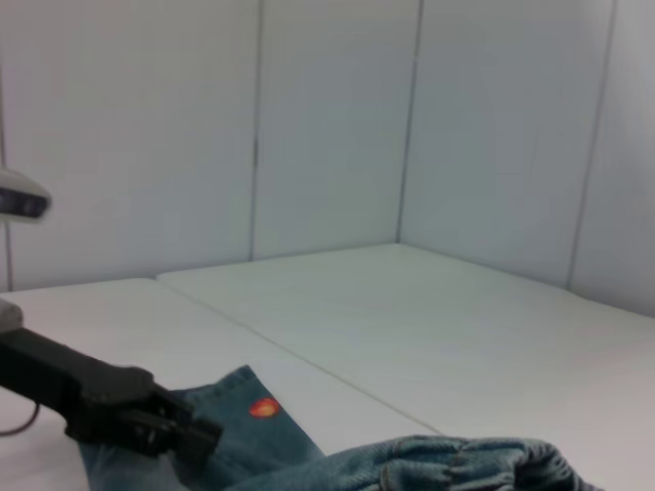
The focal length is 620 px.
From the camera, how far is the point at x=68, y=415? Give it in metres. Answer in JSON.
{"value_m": 0.430}
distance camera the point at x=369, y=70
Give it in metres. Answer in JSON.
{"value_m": 1.145}
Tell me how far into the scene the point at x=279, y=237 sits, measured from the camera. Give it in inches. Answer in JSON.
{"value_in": 43.8}
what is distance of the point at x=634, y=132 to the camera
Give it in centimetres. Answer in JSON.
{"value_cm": 94.8}
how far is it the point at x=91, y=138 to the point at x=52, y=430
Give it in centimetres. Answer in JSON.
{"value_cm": 47.5}
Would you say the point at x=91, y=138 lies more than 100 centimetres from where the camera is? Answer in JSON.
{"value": false}
